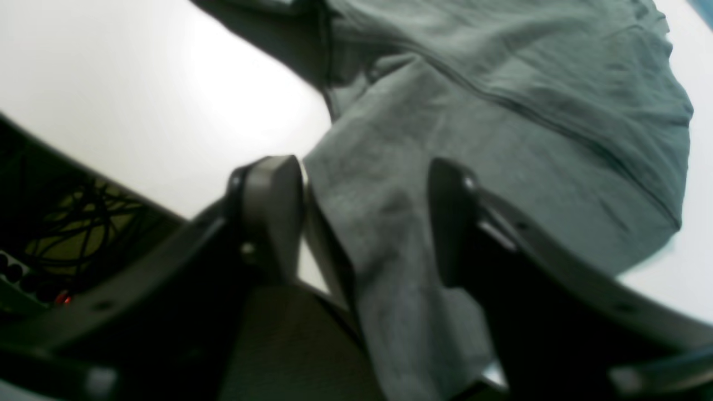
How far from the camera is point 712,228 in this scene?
196 millimetres

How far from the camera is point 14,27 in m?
0.123

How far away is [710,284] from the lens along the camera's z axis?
180 mm

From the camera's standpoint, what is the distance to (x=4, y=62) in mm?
118

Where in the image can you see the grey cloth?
(390, 234)
